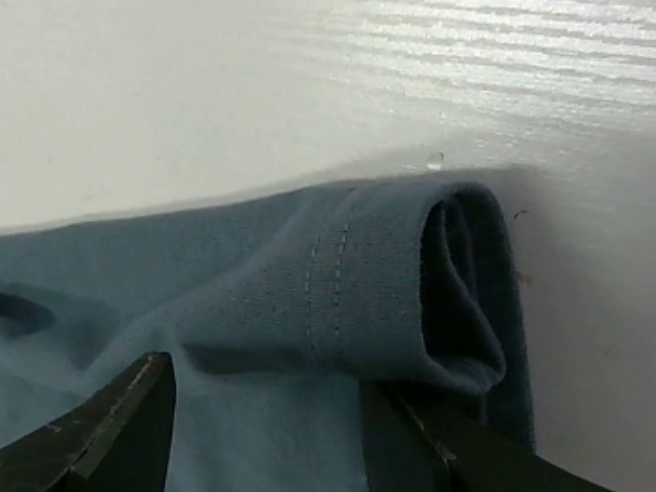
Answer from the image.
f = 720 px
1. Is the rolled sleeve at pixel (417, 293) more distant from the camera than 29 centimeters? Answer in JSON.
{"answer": false}
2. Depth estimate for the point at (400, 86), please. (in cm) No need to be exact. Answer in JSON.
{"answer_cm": 13}
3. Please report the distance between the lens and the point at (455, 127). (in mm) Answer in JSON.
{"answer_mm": 131}
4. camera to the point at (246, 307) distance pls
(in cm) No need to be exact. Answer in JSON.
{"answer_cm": 15}
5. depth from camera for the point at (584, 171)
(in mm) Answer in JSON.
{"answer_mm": 120}
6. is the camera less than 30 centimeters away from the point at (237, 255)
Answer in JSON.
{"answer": true}
